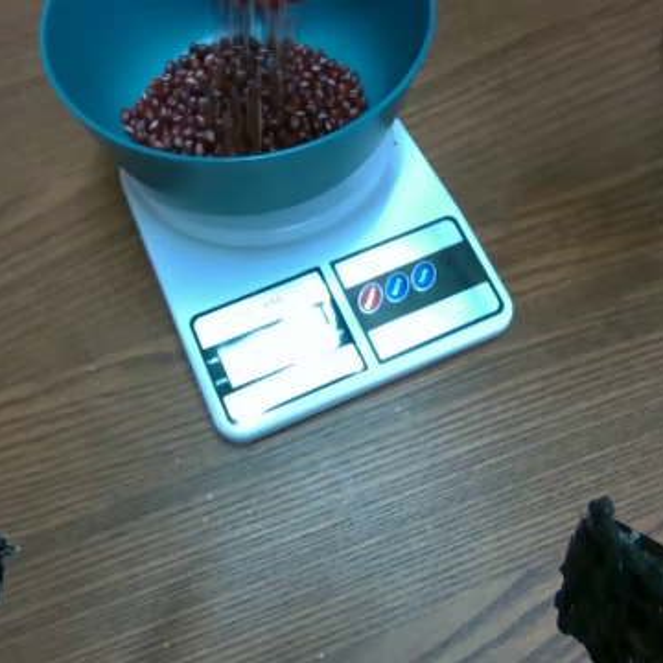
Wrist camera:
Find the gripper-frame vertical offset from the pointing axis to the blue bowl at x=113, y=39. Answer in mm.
In the gripper frame, the vertical correction needed to align with the blue bowl at x=113, y=39 is 73 mm up.
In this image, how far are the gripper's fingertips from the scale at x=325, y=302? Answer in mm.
The fingertips are 197 mm from the scale at x=325, y=302.
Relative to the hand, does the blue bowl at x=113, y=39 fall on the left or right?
From what I can see, left.
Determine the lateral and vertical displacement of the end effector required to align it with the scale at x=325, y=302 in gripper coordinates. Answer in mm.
The alignment correction needed for the scale at x=325, y=302 in the gripper's frame is 15 mm right and 41 mm down.
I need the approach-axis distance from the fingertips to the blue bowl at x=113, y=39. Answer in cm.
Close to 25.4 cm.
